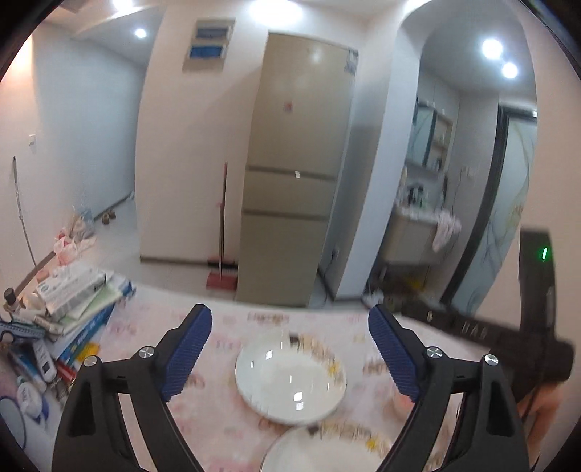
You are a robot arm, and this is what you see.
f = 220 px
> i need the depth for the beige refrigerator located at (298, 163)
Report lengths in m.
1.156 m.
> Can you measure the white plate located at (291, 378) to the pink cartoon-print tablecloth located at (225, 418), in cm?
15.0 cm.
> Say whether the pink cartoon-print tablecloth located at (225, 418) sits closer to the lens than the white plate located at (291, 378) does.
Yes.
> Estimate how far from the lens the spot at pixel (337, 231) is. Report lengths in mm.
1798 mm.
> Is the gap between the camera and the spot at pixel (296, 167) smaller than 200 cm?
Yes.
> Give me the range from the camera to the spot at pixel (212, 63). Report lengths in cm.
115.8 cm.
